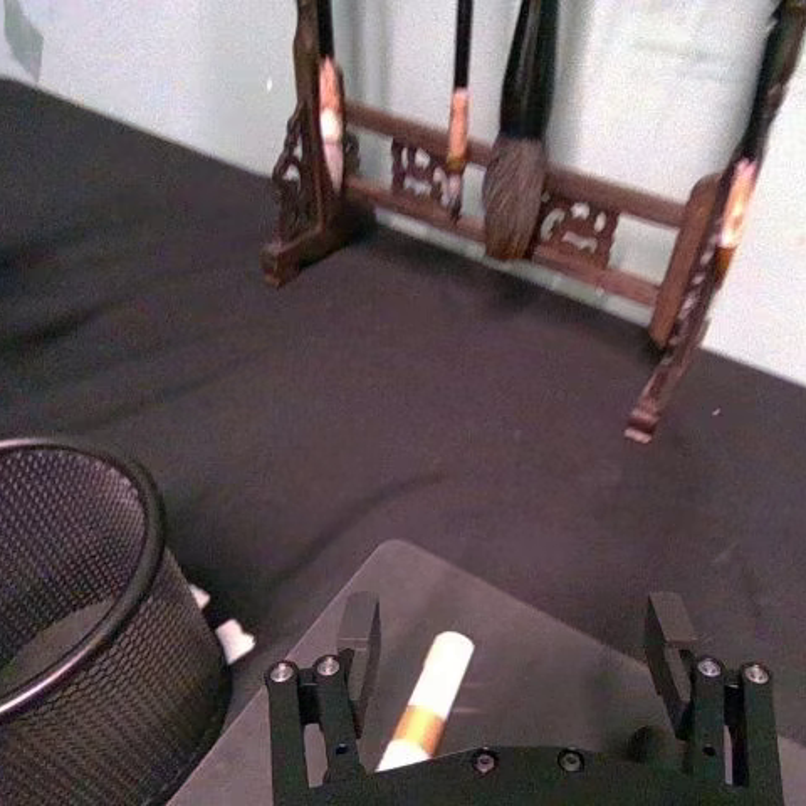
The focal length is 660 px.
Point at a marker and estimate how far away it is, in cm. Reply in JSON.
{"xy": [423, 702], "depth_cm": 22.6}
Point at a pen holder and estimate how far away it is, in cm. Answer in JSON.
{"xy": [56, 580], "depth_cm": 23.4}
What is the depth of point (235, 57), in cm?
49.1
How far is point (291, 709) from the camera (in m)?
0.130
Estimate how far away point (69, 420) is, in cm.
33.2
